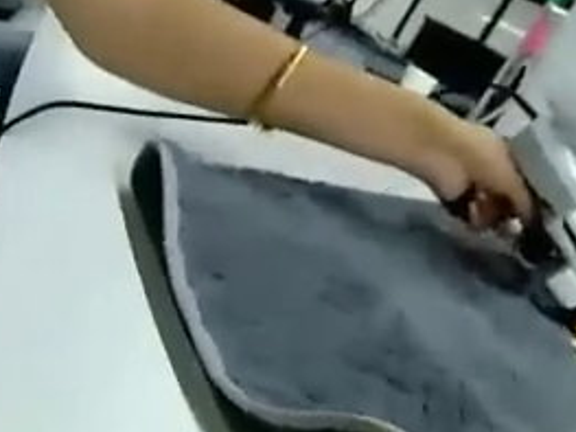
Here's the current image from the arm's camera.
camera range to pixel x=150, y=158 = 0.24 m
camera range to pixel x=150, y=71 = 0.28 m
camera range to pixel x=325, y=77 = 0.28 m
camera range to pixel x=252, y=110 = 0.29 m
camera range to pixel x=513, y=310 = 0.28 m
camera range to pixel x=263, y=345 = 0.17 m
